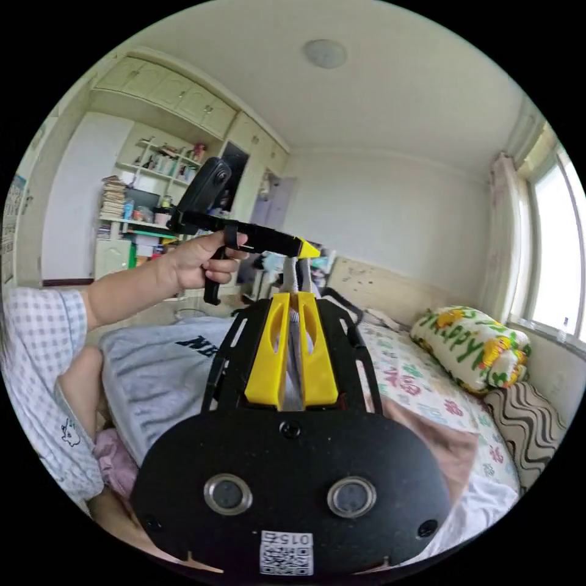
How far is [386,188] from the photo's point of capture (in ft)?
6.342

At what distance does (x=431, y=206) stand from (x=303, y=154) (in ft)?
7.560

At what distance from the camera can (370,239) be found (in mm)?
2079

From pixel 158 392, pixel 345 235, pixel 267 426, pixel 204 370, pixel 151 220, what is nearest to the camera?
pixel 267 426

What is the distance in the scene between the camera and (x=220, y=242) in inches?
7.25

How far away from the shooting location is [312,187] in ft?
7.947

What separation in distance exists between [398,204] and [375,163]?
80.1cm

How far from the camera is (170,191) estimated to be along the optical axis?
176.8 cm

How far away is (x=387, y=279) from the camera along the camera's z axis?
6.445 ft

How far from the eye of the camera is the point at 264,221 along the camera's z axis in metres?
2.806

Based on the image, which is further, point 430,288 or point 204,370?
point 430,288

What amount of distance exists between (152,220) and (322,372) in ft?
7.994

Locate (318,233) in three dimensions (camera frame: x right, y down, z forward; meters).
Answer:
(0.373, -0.936, 2.402)

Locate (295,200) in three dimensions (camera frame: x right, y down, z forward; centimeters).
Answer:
(3.7, -157.9, 255.2)

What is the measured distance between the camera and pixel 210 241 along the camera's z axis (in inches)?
7.16

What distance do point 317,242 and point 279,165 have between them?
168.0 cm

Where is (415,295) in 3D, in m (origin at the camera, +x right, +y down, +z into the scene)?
(1.500, -0.020, 1.803)

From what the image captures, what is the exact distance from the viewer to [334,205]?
2289 millimetres

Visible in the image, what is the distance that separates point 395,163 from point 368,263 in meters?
1.663

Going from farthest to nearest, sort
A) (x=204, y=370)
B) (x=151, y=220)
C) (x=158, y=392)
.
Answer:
(x=151, y=220)
(x=204, y=370)
(x=158, y=392)

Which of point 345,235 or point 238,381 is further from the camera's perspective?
point 345,235

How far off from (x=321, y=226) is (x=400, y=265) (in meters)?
1.236

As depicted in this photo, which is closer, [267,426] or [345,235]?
[267,426]
